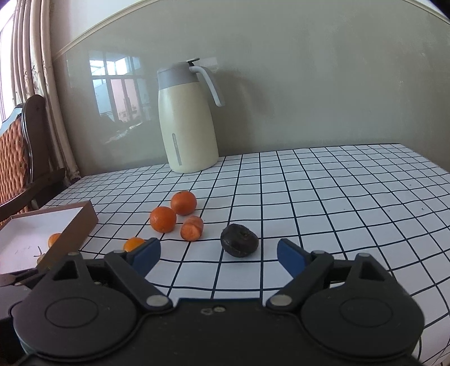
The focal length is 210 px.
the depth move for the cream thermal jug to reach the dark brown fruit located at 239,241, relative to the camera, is closer
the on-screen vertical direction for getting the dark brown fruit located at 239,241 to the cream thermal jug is up
